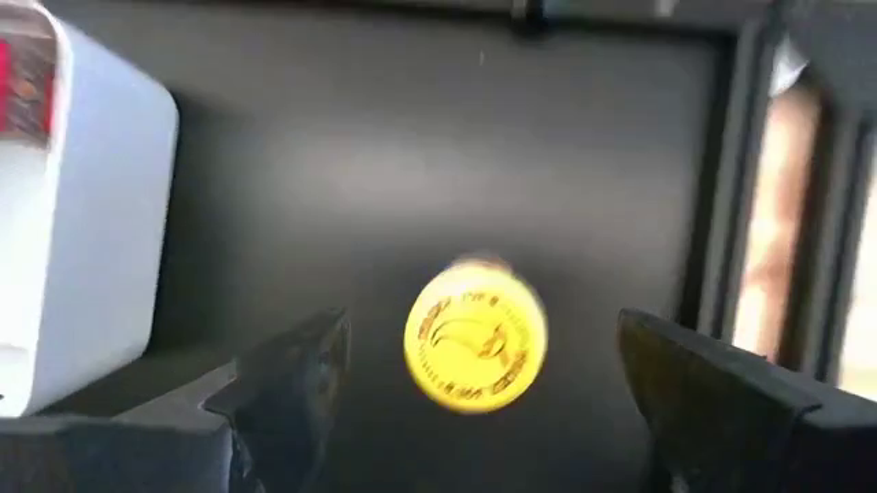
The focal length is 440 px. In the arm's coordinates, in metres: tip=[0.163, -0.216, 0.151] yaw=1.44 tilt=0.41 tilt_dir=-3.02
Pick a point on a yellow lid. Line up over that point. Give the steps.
Yellow lid: at (477, 337)
Spot straight below the gripper: (487, 308)
Offset right in the picture ≈ -0.004 m
Offset up in the picture ≈ -0.011 m
Picture right, in the arm's axes = (cos(yaw), sin(yaw)) = (cos(1.44), sin(1.44)) = (0.130, 0.991)
Picture up, in the arm's axes = (-sin(yaw), cos(yaw)) = (-0.991, 0.130)
Move = offset right × picture right + offset up × picture up = -0.004 × (0.130, 0.991) + (-0.011) × (-0.991, 0.130) = (0.010, -0.005) m
New position = tip + move = (0.163, -0.216) + (0.010, -0.005) = (0.173, -0.221) m
Distance to move = √(0.010² + (-0.005)²) = 0.011 m
Lined up to begin with (within 0.02 m)? 0.011 < 0.02, so yes
